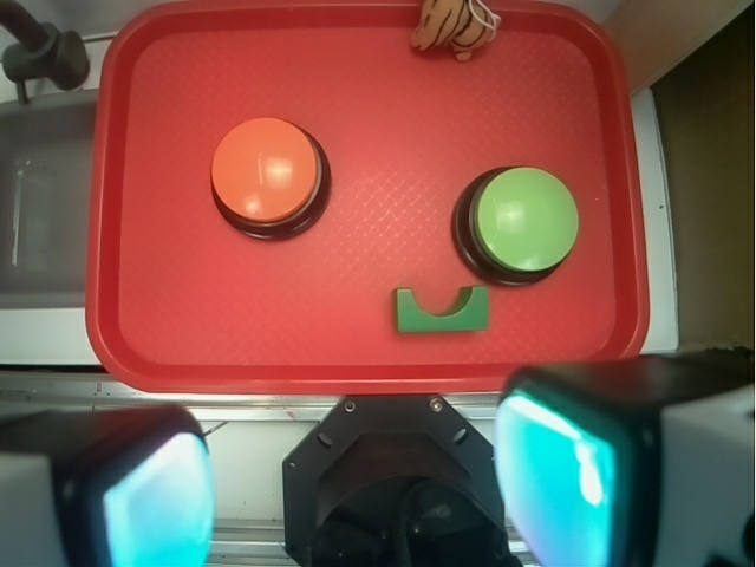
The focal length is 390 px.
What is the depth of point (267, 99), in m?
0.297
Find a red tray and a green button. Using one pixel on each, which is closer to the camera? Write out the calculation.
Red tray: at (367, 354), depth ≈ 28.7 cm
Green button: at (523, 219), depth ≈ 25.8 cm
Depths: 25.8 < 28.7
Closer: green button
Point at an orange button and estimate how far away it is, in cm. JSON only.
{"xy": [267, 170], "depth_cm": 25.9}
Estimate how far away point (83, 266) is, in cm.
28.7
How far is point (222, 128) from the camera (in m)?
0.295
